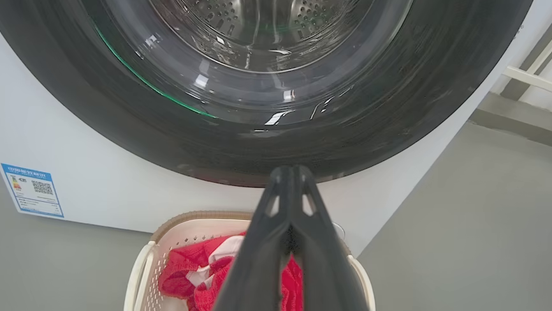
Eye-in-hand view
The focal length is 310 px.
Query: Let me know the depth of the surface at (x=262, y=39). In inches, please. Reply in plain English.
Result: From where the picture was taken, the surface at (x=262, y=39) is about 14.5 inches away.
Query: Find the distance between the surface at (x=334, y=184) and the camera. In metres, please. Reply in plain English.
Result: The surface at (x=334, y=184) lies at roughly 0.464 metres from the camera.
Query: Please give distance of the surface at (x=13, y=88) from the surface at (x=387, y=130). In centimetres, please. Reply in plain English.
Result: Measured in 3D, the distance from the surface at (x=13, y=88) to the surface at (x=387, y=130) is 43.1 centimetres.
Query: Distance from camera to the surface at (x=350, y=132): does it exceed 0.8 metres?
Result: no
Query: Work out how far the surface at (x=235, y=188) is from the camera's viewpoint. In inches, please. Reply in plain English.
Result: The surface at (x=235, y=188) is at a depth of 18.4 inches.
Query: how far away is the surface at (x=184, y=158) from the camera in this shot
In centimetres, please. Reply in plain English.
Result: Looking through the camera, the surface at (x=184, y=158) is about 37.2 centimetres away.
